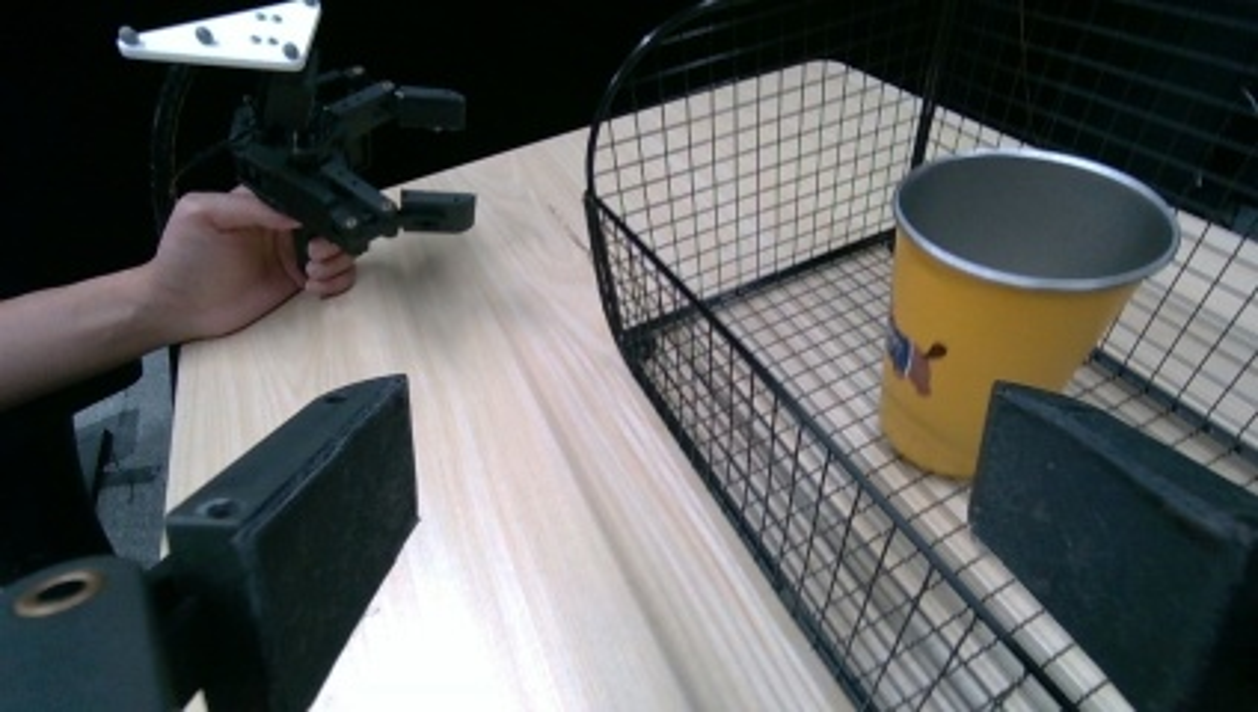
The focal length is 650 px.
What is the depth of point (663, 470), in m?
0.30
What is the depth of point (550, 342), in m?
0.38
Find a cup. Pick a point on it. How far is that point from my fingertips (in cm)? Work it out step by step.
Where the fingertips would meet: pixel (679, 393), depth ~ 11.2 cm
Cup: pixel (1016, 304), depth ~ 19.7 cm
Forward = object depth - fingertip depth = 19.7 - 11.2 = 8.5 cm
Right of the fingertips ~ 11.0 cm
Down from the fingertips ~ -2.2 cm
Straight-line distance = sqrt(forward**2 + right**2 + down**2) = sqrt(8.5**2 + 11.0**2 + (-2.2)**2) = 14.1 cm
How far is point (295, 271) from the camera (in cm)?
42.9
